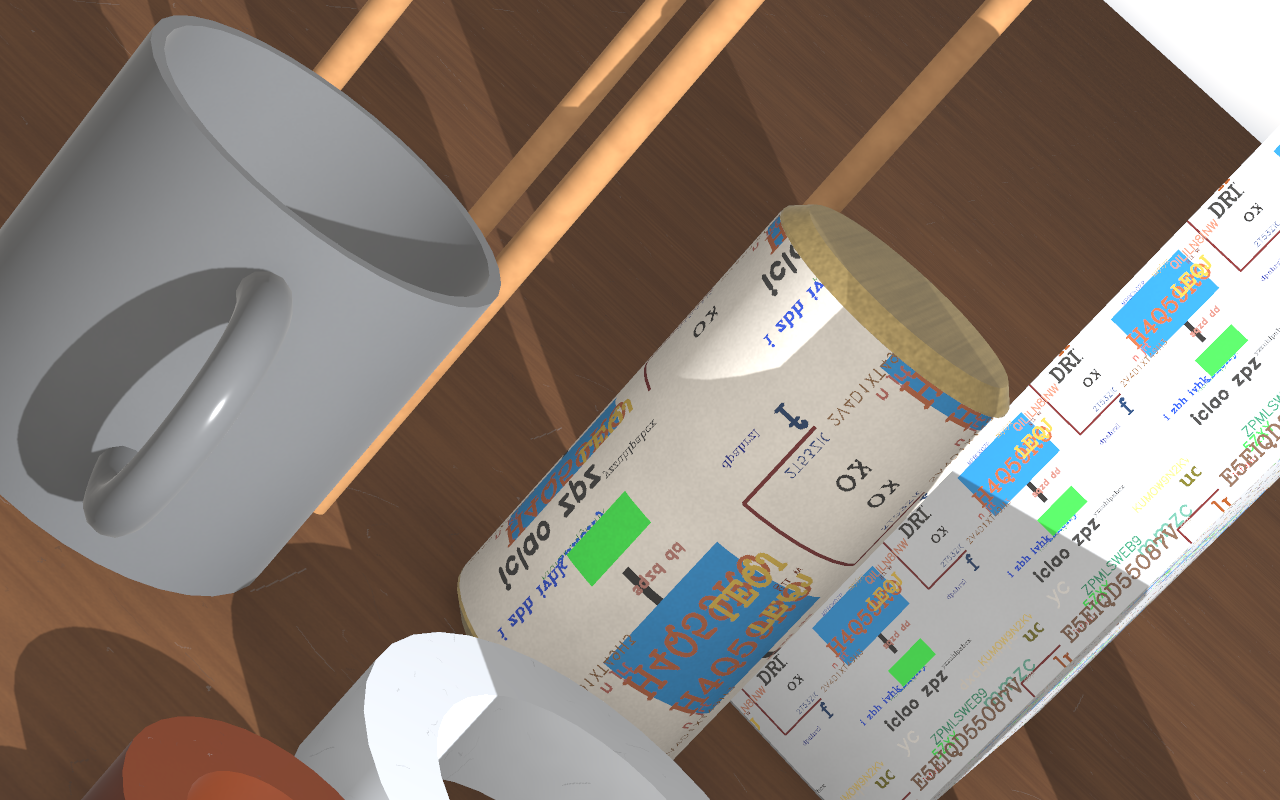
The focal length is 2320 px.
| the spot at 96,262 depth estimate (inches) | 16.7 |
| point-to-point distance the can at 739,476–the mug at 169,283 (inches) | 5.2 |
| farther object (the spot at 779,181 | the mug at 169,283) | spot at 779,181 |
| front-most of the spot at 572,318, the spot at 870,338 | spot at 870,338 |
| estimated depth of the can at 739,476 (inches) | 19.2 |
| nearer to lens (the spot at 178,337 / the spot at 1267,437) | spot at 178,337 |
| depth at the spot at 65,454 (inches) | 17.0 |
